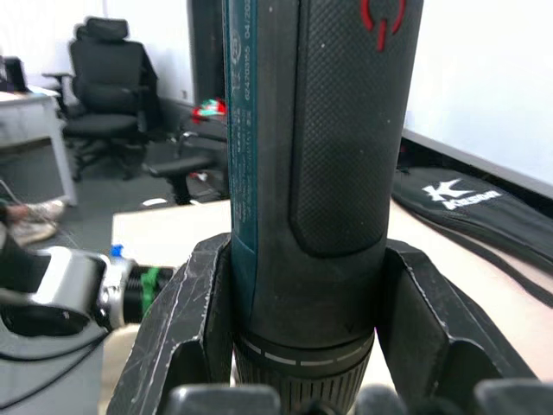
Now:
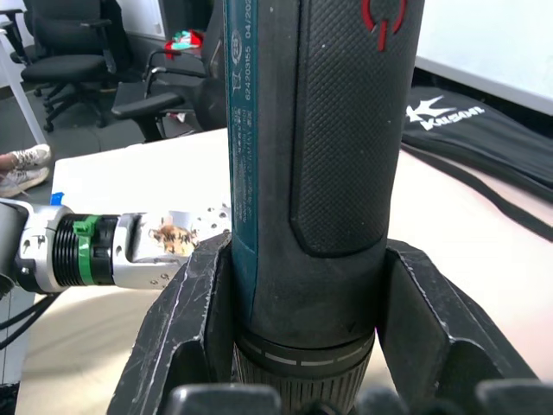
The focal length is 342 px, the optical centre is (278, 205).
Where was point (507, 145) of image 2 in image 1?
[524, 228]
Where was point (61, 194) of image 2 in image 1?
[120, 247]
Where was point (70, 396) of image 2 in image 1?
out of view
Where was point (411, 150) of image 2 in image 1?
[435, 226]
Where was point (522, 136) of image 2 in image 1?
[537, 220]
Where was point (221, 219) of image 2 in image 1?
hidden
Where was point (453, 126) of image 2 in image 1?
[473, 207]
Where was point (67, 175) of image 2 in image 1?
[123, 230]
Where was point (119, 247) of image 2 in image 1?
hidden
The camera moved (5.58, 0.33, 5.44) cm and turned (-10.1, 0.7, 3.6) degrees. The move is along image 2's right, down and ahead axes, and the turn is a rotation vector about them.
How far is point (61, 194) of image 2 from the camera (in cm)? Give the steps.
Match in image 1: (120, 247)
Lens distortion: small
With the camera's turn undone = (120, 247) rotated by (10.1, -0.7, -3.6) degrees = (117, 197)
Parallax in x = 117 - 61 = 56 px
Pixels from centre = 117 - 278 = -161 px
Depth = (focal length · move right - pixels from centre · move ahead) / parallax = (342 · 5.58 - (-161) · 5.44) / 56 = (1908.36 - (-875.84)) / 56 = 2784.2 / 56 = 49.7 cm
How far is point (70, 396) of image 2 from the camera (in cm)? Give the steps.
Match in image 1: out of view, so can't triangulate
Estimated depth ≈ 26.6 cm
